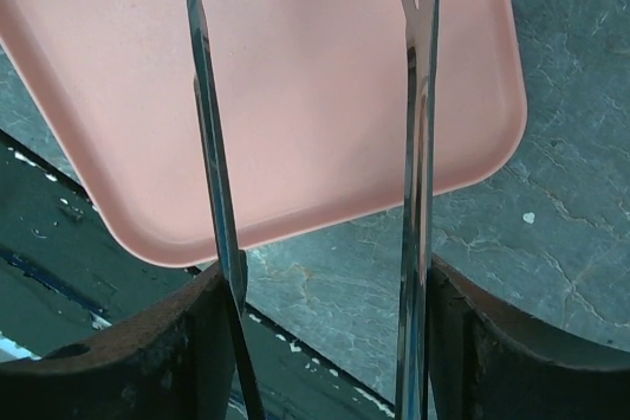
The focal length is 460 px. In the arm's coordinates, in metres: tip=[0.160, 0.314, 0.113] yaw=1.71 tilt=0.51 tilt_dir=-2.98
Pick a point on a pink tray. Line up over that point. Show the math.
Pink tray: at (82, 1)
Spot straight below the gripper: (332, 170)
Gap right in the picture ≈ -0.114 m
Gap up in the picture ≈ 0.083 m
Picture right, in the arm's axes = (cos(yaw), sin(yaw)) = (cos(1.71), sin(1.71)) = (-0.139, 0.990)
Picture up, in the arm's axes = (-sin(yaw), cos(yaw)) = (-0.990, -0.139)
Move = gap right × picture right + gap up × picture up = -0.114 × (-0.139, 0.990) + 0.083 × (-0.990, -0.139) = (-0.066, -0.124) m
New position = tip + move = (0.160, 0.314) + (-0.066, -0.124) = (0.094, 0.190) m
Distance to move = √((-0.066)² + (-0.124)²) = 0.140 m
Lined up before the move (within 0.02 m)? 0.140 ≥ 0.02, so no
